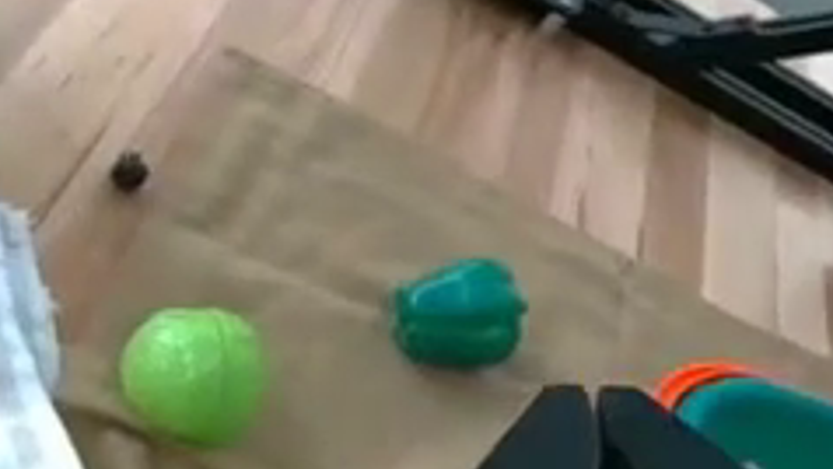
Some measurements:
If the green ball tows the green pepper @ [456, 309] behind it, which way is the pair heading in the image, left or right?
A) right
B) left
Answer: B
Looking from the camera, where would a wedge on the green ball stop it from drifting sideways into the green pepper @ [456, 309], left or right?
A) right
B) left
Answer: A
